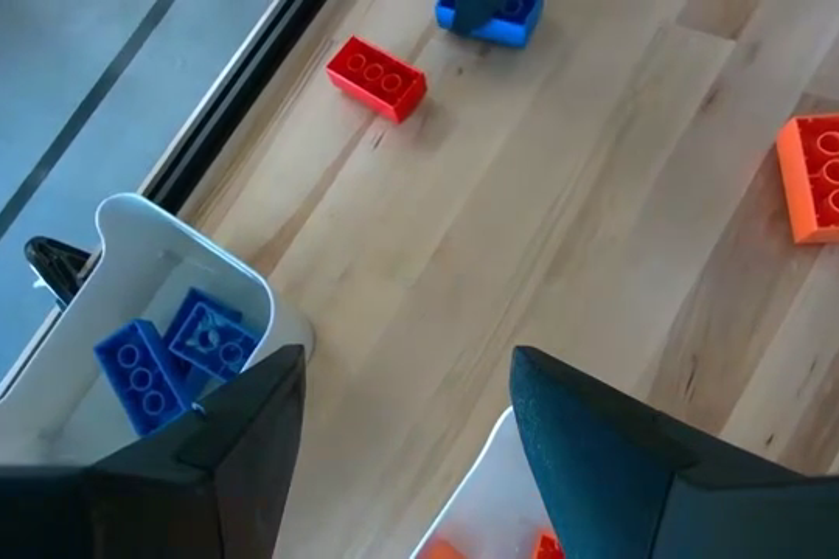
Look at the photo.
> If the blue block @ <134, 356> and the orange block @ <821, 140> swapped places, which way would the orange block @ <821, 140> have to move across the image, left or right?
left
> Would cropping away the left half of this picture keep the orange block @ <821, 140> in view?
yes
> Is the white bin @ <58, 421> closest to the left or right edge of the photo?
left
